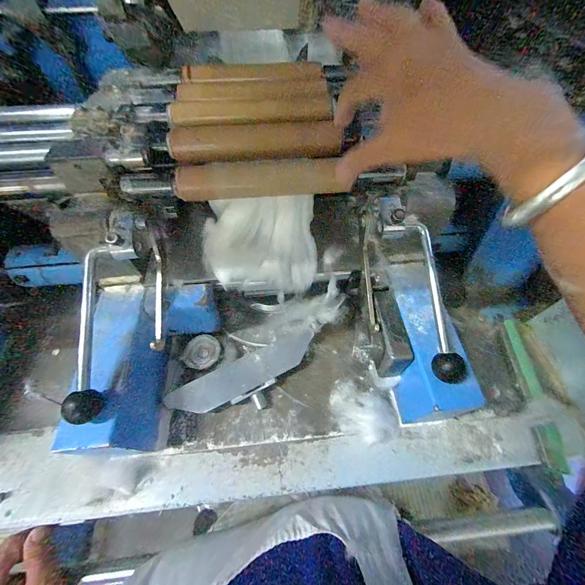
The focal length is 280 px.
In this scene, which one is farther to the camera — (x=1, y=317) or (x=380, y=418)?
(x=1, y=317)

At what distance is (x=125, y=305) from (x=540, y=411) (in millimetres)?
491

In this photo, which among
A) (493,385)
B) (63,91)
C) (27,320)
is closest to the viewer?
(493,385)

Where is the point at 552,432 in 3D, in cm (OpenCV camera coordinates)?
(29.0, 15.4, 31.3)

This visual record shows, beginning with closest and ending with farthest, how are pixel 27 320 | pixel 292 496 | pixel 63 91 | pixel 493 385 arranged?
pixel 292 496
pixel 493 385
pixel 27 320
pixel 63 91

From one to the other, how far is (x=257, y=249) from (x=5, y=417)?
36.8 cm

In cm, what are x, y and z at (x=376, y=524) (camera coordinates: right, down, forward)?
(7.7, 21.0, 26.0)

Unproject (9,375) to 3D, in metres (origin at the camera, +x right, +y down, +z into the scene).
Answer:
(-0.374, 0.108, 0.386)

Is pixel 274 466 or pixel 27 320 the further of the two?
pixel 27 320

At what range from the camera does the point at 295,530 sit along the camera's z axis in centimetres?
25.7

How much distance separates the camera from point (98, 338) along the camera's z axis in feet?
0.960

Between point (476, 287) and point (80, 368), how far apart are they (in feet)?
1.611

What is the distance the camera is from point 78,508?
0.999 feet

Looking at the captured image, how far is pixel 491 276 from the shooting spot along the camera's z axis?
1.321 ft

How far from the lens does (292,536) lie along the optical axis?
253mm

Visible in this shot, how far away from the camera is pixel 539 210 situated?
0.169 meters

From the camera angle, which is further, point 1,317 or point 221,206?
point 1,317

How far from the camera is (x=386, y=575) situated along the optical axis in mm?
211

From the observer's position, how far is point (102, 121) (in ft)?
1.010

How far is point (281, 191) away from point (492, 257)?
0.317 meters

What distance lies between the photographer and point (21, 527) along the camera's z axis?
30.0 cm

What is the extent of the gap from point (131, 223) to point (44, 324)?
0.275 m

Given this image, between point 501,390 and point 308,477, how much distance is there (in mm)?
262
